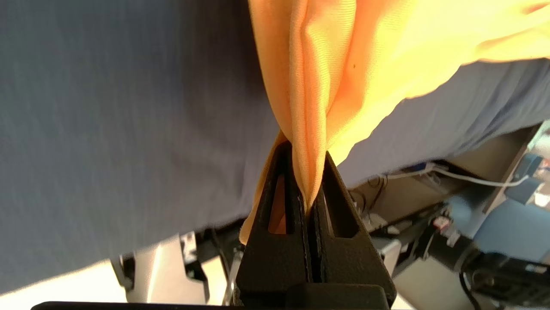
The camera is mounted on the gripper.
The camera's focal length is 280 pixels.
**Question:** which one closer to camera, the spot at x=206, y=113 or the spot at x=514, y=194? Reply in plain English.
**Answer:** The nearer one is the spot at x=206, y=113.

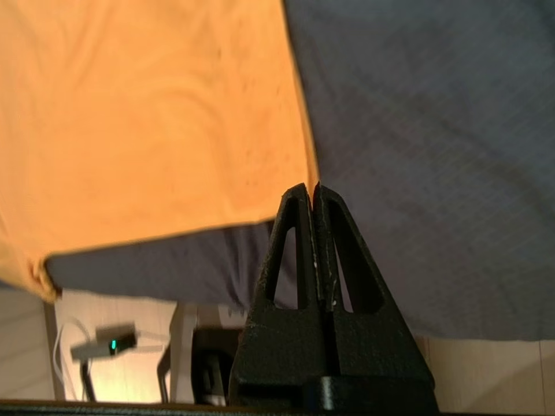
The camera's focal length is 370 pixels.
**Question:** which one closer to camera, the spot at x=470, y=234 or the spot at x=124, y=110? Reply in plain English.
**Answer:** The nearer one is the spot at x=470, y=234.

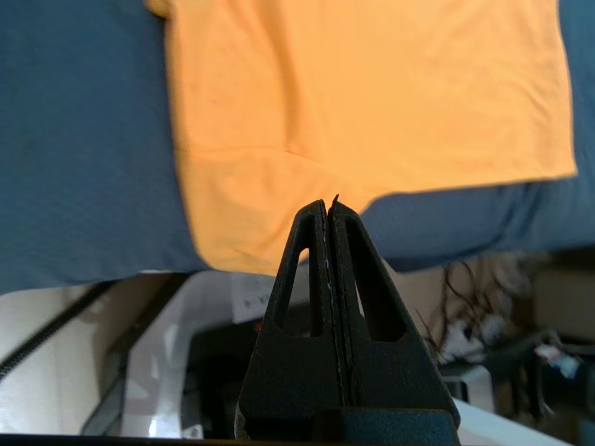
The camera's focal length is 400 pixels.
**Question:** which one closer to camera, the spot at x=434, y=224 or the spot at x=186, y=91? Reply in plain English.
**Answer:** The nearer one is the spot at x=186, y=91.

